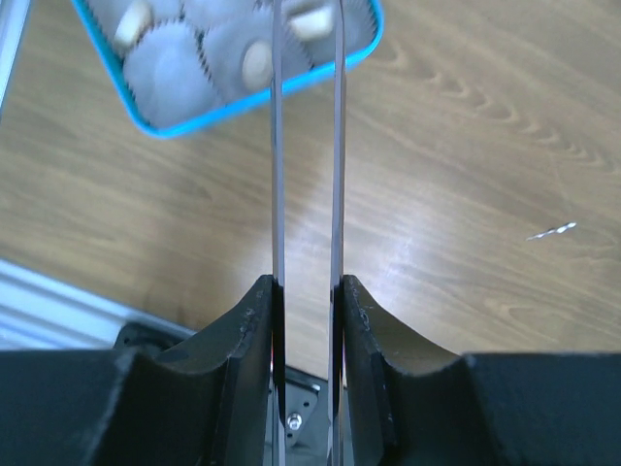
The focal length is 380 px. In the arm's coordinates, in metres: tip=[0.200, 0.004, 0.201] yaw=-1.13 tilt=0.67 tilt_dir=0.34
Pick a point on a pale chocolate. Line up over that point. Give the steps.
Pale chocolate: pixel (309, 19)
Where the gripper would land: (296, 209)
Offset right in the image ≈ 0.012 m
Offset up in the image ≈ 0.146 m
Image right, in the arm's axes = (cos(yaw), sin(yaw)) = (cos(-1.13), sin(-1.13)) = (0.427, -0.904)
Image up, in the arm's axes = (-sin(yaw), cos(yaw)) = (0.904, 0.427)
Move = offset right · image right + offset up · image up = 0.012 · (0.427, -0.904) + 0.146 · (0.904, 0.427) = (0.137, 0.051) m
Target = tip + move = (0.200, 0.004) + (0.137, 0.051) = (0.337, 0.055) m
Distance to move = √(0.137² + 0.051²) = 0.146 m
Lined up before moving (within 0.02 m)? 0.146 ≥ 0.02, so no
